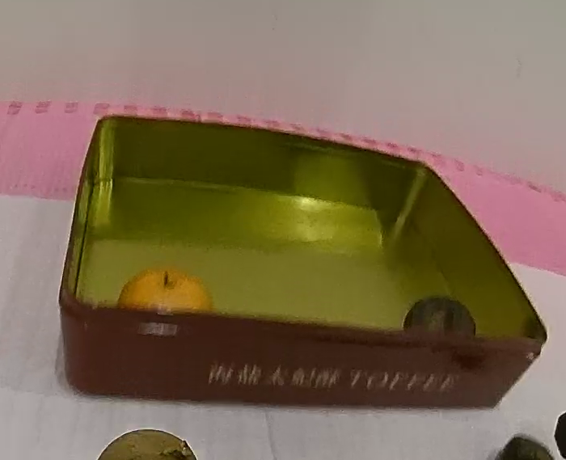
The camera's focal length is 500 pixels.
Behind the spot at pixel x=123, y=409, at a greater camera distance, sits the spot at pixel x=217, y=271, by 0.087 metres.
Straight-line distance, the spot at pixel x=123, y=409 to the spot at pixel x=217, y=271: 0.104 metres.
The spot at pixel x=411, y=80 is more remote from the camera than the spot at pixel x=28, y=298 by 0.251 metres.
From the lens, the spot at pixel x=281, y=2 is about 0.405 metres away.
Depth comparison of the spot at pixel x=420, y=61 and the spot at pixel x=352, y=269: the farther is the spot at pixel x=420, y=61.
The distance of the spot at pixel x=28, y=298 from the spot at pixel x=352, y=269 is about 0.189 metres.
